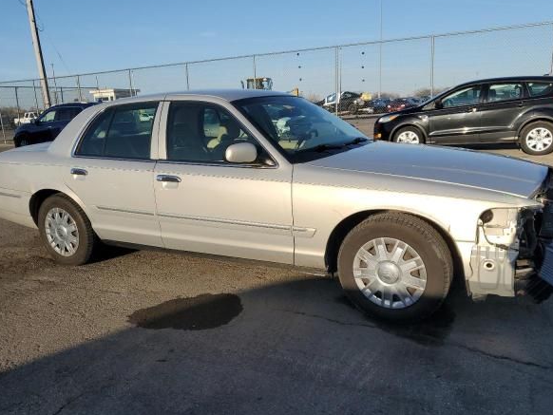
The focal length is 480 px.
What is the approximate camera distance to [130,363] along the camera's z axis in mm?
3008

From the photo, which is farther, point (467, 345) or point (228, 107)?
point (228, 107)

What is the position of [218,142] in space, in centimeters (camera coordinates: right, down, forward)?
(-48, -53, 394)

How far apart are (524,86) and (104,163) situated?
9267mm

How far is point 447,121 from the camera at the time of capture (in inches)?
423

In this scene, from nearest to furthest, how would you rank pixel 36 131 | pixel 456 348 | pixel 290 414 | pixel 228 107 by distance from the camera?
1. pixel 290 414
2. pixel 456 348
3. pixel 228 107
4. pixel 36 131

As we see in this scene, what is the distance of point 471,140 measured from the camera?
10.6 m

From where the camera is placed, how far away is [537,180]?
324 cm

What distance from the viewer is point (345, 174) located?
3358 millimetres

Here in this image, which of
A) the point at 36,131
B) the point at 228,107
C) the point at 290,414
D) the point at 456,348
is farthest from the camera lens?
the point at 36,131

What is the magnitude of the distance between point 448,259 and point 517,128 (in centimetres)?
843

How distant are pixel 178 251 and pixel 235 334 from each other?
117 cm

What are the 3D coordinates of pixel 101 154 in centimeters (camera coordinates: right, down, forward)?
(-161, -49, 445)

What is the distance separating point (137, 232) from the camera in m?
4.30

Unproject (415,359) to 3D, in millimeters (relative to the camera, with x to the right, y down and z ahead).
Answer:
(847, 925, 2900)

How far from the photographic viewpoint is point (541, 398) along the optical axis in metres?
2.48

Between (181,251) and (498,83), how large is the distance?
351 inches

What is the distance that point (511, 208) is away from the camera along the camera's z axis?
2933 mm

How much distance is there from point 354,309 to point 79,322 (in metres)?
2.07

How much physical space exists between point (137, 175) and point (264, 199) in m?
1.25

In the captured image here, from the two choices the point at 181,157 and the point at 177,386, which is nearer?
the point at 177,386

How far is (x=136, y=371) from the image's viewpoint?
290 cm

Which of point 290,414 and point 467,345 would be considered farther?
point 467,345
